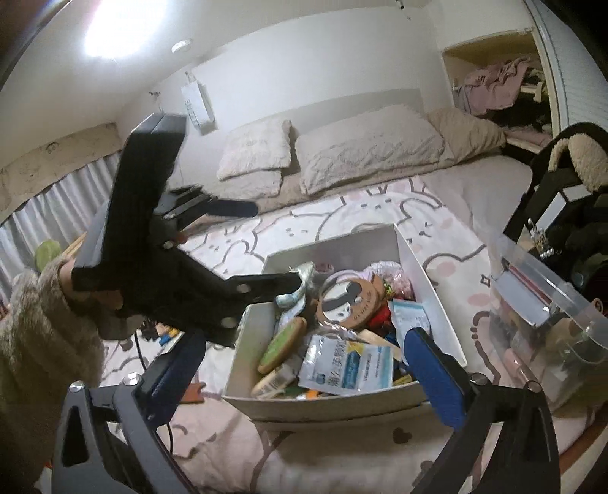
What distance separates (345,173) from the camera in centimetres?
90.0

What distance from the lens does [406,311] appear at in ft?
0.982

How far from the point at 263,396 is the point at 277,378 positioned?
0.038 metres

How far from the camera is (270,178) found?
1032 millimetres

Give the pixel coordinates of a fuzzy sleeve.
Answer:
(41, 342)

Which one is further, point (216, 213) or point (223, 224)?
point (223, 224)

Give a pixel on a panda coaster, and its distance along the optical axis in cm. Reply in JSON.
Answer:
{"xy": [350, 304], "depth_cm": 33.4}

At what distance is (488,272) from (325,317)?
34.0cm

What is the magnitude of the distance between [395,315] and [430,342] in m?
0.215

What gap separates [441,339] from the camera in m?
0.235

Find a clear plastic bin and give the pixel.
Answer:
(547,315)

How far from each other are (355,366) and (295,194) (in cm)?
84.1

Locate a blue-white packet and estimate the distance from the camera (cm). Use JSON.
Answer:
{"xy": [345, 364], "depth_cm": 23.3}

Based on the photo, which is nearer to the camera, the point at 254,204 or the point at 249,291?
the point at 249,291

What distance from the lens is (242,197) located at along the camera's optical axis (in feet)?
3.305

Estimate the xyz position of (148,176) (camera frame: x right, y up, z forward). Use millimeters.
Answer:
(-72, 39, 84)

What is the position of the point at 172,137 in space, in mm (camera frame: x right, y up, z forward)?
(-58, 54, 80)

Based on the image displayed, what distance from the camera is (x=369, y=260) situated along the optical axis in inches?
17.94

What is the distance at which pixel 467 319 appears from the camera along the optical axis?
0.317 meters

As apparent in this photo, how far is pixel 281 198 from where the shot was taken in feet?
3.201

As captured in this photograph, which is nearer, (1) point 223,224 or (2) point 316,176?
(2) point 316,176

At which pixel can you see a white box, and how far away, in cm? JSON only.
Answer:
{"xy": [334, 412], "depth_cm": 21.2}

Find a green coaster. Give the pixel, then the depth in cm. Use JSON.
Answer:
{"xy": [283, 344], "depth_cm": 28.1}
